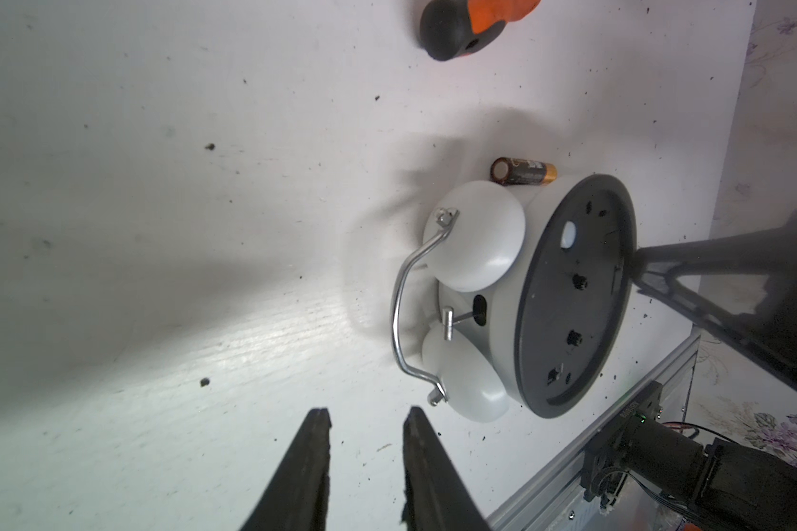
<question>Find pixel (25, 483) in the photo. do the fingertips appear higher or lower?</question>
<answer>higher</answer>
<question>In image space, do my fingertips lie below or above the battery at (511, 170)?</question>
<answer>below</answer>
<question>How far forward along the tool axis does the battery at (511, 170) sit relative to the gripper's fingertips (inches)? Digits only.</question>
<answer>4.5</answer>
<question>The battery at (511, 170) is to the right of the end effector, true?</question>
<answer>yes</answer>
